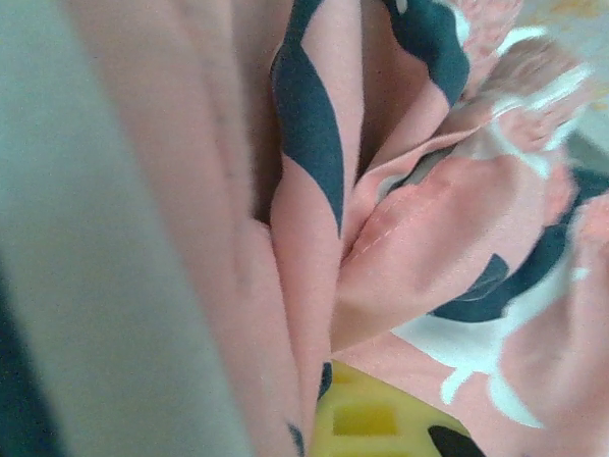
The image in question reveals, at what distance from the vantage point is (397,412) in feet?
0.225

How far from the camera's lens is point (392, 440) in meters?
0.061

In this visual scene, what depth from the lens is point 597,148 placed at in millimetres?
261

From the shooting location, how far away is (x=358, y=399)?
7.3 centimetres

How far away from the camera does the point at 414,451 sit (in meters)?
0.058

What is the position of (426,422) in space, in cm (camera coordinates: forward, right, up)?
(6.5, 2.0, -3.1)

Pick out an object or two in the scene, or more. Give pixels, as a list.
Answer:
- bunched pink cloth (412, 243)

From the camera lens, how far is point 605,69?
251mm

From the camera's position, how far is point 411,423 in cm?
6.4

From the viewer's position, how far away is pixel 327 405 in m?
0.071

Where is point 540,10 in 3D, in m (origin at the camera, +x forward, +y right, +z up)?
(0.231, 0.134, 0.124)
